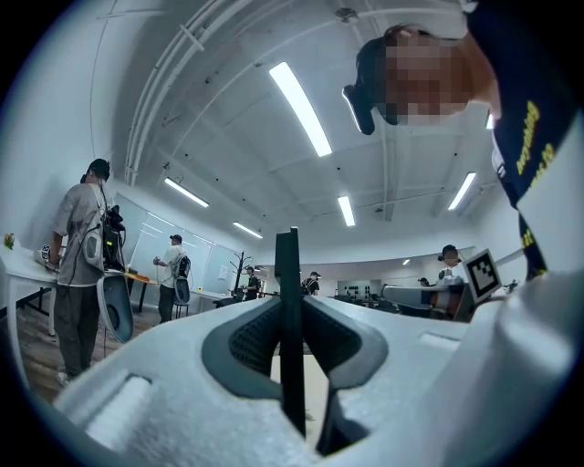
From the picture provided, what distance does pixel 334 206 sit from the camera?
418.1 cm

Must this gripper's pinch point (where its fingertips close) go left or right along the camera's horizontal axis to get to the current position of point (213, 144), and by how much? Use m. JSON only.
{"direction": "left", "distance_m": 1.764}

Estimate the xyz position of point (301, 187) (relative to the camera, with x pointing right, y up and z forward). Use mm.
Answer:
(252, 1186, 3603)

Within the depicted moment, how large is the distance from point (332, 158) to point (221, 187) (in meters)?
3.178

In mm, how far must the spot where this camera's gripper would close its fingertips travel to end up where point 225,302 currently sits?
1159

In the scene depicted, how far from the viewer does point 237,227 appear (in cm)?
539.1

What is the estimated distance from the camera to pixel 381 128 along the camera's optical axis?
5.609ft

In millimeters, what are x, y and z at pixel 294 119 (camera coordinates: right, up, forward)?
(36, 1968, 2017)

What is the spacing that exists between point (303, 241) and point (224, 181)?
342.2cm

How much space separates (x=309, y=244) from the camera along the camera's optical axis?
5064mm

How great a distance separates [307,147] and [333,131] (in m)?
0.614

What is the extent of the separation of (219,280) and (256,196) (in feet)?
10.442

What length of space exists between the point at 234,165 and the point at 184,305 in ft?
11.881

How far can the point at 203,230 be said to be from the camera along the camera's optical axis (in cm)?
412.9

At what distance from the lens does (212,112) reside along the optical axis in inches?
73.52

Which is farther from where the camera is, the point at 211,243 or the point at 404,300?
the point at 211,243

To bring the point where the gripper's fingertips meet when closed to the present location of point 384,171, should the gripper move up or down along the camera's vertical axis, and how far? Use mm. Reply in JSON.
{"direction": "up", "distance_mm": 1316}

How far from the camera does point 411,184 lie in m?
2.629

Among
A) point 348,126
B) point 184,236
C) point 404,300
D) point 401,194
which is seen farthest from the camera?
point 184,236

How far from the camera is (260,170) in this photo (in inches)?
125.66

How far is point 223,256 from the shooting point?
466.8 cm

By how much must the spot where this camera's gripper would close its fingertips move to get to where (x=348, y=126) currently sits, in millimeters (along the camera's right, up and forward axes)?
(961, 1880, 1844)

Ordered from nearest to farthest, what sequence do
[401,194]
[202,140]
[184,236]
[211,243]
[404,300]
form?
[404,300] < [202,140] < [401,194] < [184,236] < [211,243]

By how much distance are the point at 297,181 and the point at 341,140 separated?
1511 millimetres

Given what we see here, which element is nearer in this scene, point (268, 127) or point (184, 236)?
point (268, 127)

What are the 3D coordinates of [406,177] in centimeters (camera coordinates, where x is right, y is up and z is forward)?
(261.4, 123.8, 250.2)

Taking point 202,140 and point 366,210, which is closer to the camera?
point 202,140
